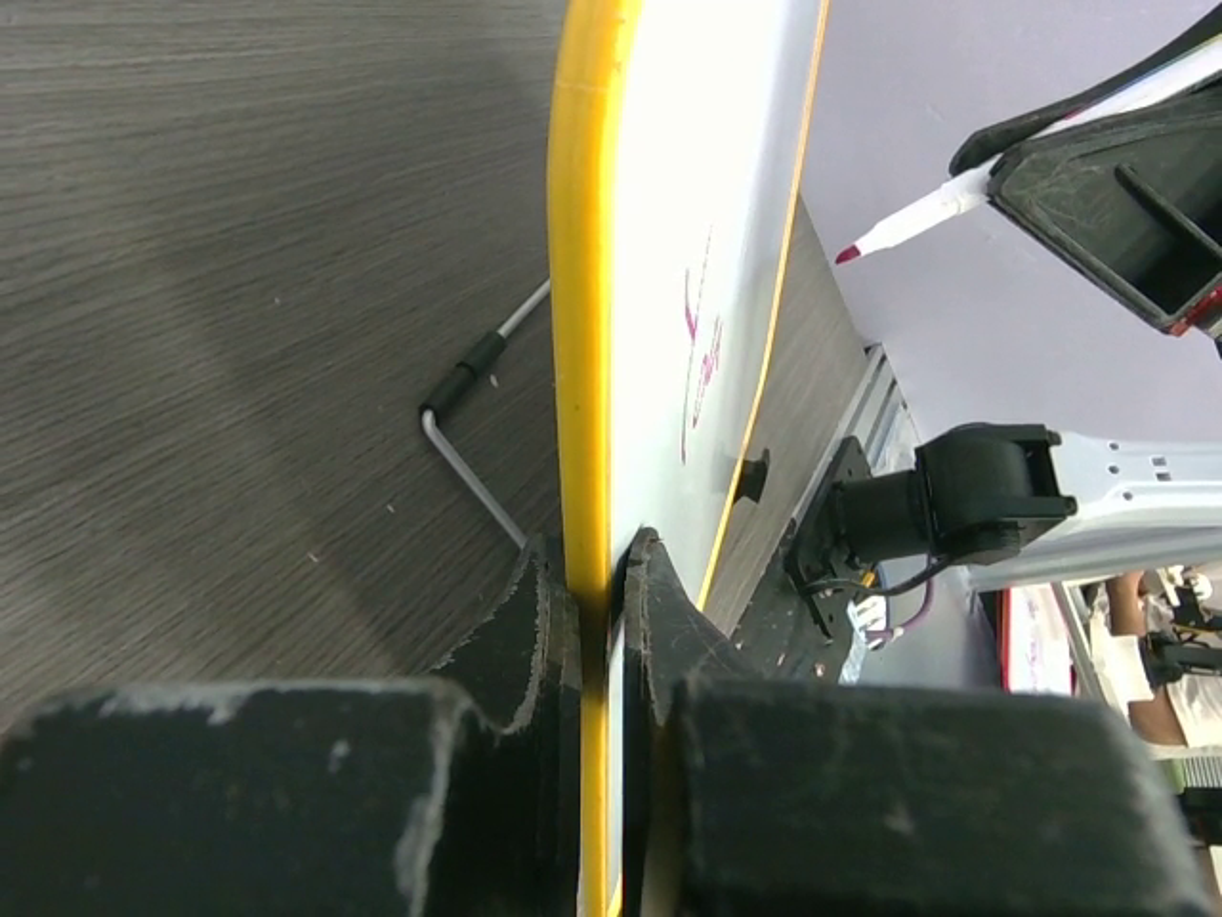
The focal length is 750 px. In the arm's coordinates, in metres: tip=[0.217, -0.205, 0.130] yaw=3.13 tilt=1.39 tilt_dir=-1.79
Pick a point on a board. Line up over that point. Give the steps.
Board: pixel (680, 100)
Spot straight below the gripper: (290, 634)
Offset right in the picture: about -0.042 m, after correcting for the viewing angle (in raw pixels, the point is right of the landing spot)
Offset up in the picture: about 0.048 m
Picture right, in the arm's axes = (cos(yaw), sin(yaw)) = (cos(3.13), sin(3.13)) = (-1.000, 0.012)
Picture up, in the arm's axes = (-sin(yaw), cos(yaw)) = (-0.012, -1.000)
Move = offset right * picture right + offset up * picture up = -0.042 * (-1.000, 0.012) + 0.048 * (-0.012, -1.000) = (0.041, -0.049) m
Target = tip + move = (0.217, -0.205) + (0.041, -0.049) = (0.258, -0.254) m
Length of the move = sqrt(0.041^2 + (-0.049)^2) = 0.064 m
Lined up before moving (within 0.02 m)? 0.064 >= 0.02, so no
